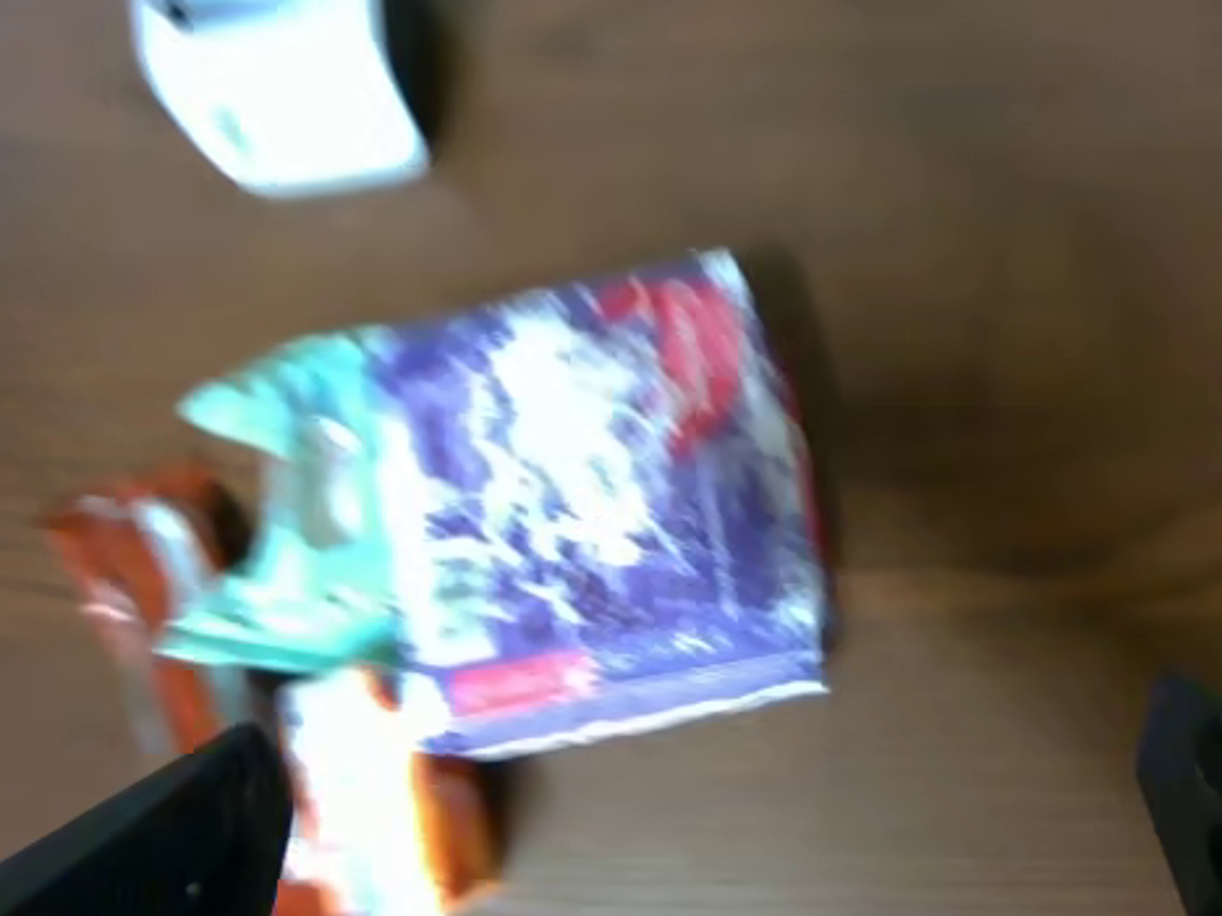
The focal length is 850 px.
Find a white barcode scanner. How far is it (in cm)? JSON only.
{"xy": [268, 74], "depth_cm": 29.6}
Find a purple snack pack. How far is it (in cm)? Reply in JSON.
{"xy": [611, 587], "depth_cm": 22.3}
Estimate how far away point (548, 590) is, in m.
0.225
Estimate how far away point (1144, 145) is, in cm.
30.1
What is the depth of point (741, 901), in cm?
25.0
